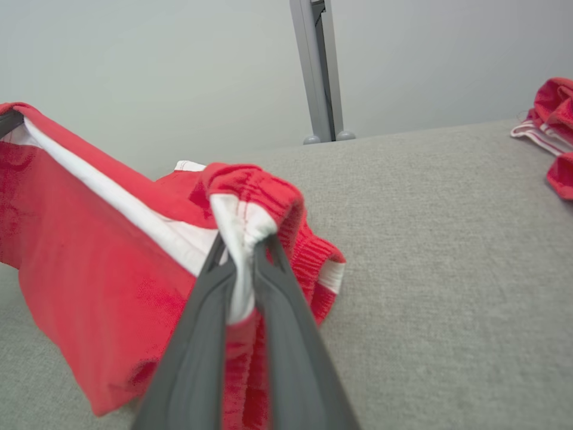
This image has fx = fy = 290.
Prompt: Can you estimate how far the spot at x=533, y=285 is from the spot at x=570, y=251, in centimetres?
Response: Around 4 centimetres.

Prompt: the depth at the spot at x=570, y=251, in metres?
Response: Around 0.17 metres.

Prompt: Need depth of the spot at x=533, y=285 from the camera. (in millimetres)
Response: Around 161 millimetres.

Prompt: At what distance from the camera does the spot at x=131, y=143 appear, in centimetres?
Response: Around 76 centimetres.

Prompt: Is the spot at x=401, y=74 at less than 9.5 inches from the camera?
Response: No.

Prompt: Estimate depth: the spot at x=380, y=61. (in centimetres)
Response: Around 54 centimetres.

